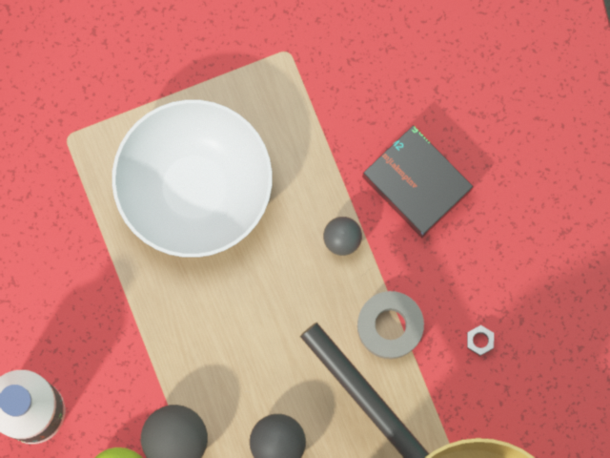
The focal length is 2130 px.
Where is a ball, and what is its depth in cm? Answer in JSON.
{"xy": [173, 433], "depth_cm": 207.9}
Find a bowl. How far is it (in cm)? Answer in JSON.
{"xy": [192, 178], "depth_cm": 218.2}
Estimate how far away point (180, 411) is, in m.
2.094
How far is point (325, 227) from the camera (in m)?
2.154
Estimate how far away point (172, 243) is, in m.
2.148
